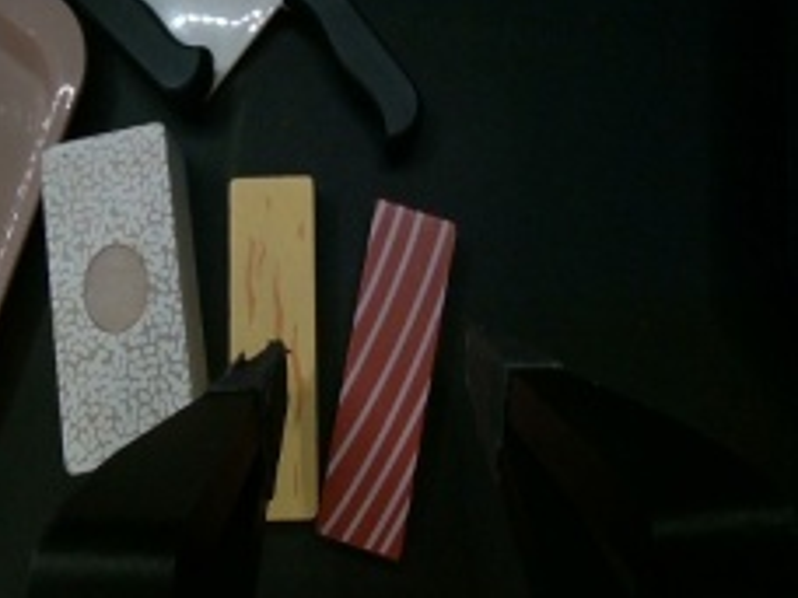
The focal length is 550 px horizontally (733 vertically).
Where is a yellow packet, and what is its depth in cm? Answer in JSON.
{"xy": [274, 257], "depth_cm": 17.1}
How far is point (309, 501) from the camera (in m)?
0.167
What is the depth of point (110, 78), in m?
0.191
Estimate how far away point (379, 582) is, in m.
0.177
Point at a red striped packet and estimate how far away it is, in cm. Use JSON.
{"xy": [393, 368], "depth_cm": 17.0}
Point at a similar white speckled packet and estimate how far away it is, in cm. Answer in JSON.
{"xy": [120, 288], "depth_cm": 16.4}
